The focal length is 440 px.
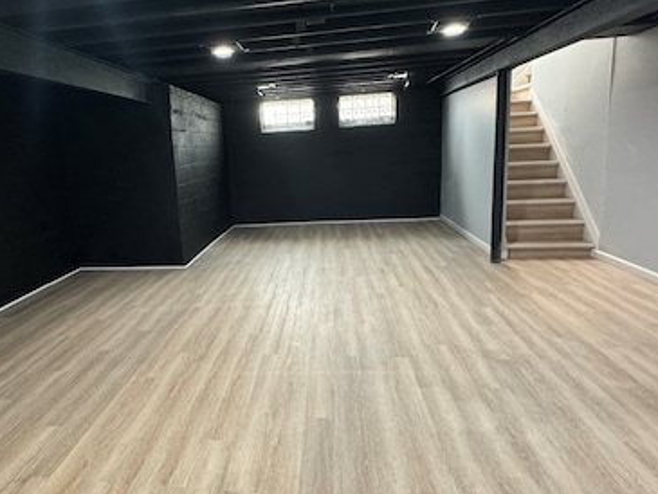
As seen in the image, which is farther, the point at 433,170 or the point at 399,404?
the point at 433,170

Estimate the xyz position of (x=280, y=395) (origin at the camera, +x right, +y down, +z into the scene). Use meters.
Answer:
(-0.29, 0.80, 2.41)

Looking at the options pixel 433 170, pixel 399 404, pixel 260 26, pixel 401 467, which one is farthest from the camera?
pixel 433 170

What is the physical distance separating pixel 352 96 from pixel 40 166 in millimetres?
5076

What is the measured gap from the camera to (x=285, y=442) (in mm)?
2034

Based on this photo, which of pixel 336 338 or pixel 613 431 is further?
pixel 336 338

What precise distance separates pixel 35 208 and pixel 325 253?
11.4 feet

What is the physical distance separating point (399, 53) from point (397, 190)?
11.8 feet

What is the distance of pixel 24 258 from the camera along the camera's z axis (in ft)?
13.0

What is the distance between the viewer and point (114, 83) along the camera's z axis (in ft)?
12.3

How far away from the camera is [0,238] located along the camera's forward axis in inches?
143

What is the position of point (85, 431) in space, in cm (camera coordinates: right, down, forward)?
(-121, 91, 202)

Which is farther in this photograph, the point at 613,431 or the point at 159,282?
the point at 159,282

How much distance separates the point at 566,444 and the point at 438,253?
3.58 meters

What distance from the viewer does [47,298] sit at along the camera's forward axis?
3.99 meters

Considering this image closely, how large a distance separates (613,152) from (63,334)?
538cm

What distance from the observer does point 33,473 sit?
5.66 ft

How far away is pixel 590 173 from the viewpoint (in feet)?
17.4

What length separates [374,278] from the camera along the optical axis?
4625mm

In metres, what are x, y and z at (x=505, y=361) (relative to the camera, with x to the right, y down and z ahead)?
(1.01, 0.67, 2.90)

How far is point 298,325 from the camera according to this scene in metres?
3.40

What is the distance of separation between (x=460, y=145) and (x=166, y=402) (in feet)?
18.4

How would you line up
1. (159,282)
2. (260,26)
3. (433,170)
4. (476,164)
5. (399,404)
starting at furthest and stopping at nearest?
(433,170) > (476,164) > (159,282) > (260,26) > (399,404)
